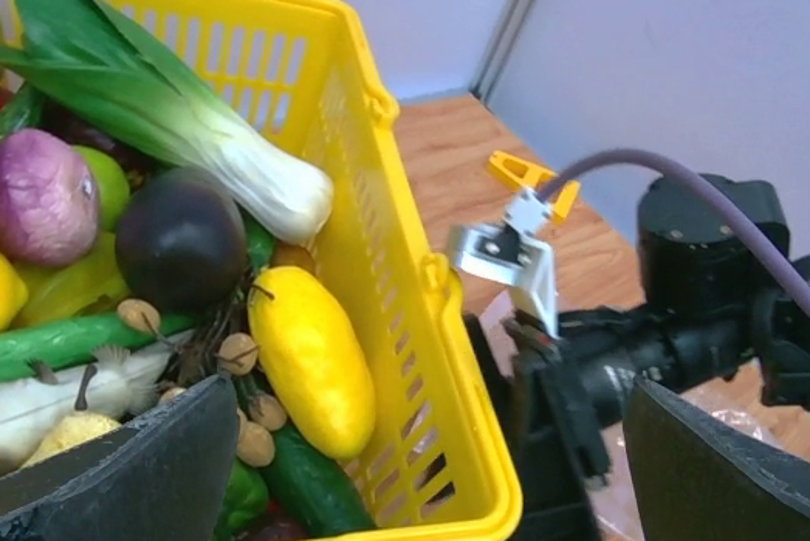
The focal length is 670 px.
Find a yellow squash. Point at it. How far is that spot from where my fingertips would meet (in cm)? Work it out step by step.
Where the fingertips would meet: pixel (429, 388), depth ≈ 14.9 cm
Yellow squash: pixel (312, 357), depth ≈ 37.3 cm
Forward = object depth - fingertip depth = 37.3 - 14.9 = 22.4 cm
Right of the fingertips ≈ -6.8 cm
Down from the fingertips ≈ 0.9 cm
Straight-line distance = √(forward² + right² + down²) = √(22.4² + (-6.8)² + 0.9²) = 23.4 cm
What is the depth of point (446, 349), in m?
0.336
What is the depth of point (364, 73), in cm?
46.6
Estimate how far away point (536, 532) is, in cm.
32.7
